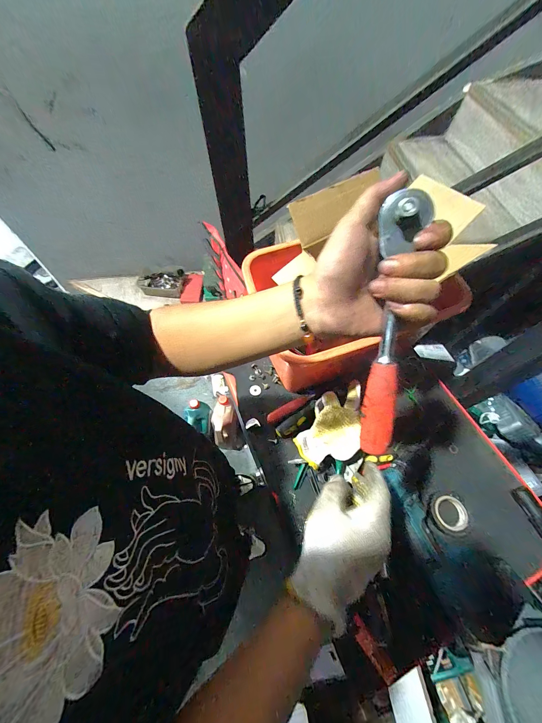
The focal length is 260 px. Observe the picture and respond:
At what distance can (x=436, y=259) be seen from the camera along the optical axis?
20.1cm

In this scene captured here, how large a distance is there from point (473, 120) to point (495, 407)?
1234 mm

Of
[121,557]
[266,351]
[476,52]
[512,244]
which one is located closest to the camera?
[121,557]

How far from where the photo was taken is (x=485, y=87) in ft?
3.377

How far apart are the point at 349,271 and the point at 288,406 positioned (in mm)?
391

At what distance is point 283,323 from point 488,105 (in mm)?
1505

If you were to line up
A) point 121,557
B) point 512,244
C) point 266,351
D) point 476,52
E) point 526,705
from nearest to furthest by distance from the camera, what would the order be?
1. point 121,557
2. point 266,351
3. point 476,52
4. point 512,244
5. point 526,705

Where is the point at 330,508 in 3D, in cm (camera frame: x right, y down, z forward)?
(7.4, 18.1, 32.4)

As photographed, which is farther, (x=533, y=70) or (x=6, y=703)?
(x=533, y=70)

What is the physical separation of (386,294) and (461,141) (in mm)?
1412

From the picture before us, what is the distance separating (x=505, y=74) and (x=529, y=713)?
2.300 meters

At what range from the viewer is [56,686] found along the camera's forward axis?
14.4cm

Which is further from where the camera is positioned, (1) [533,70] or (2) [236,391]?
(1) [533,70]

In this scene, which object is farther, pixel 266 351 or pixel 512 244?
pixel 512 244

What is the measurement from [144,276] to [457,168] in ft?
5.604

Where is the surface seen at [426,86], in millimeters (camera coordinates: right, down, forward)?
(276, -486, 464)

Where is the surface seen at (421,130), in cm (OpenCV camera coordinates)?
(64.8, -99.4, 112.8)

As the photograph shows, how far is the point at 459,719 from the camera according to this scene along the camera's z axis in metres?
0.928

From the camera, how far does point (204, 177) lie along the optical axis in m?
0.640

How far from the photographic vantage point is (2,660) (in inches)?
5.05

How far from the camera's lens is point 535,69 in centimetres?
96.2

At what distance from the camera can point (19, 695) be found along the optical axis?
0.427ft

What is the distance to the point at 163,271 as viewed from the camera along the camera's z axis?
1.671 m
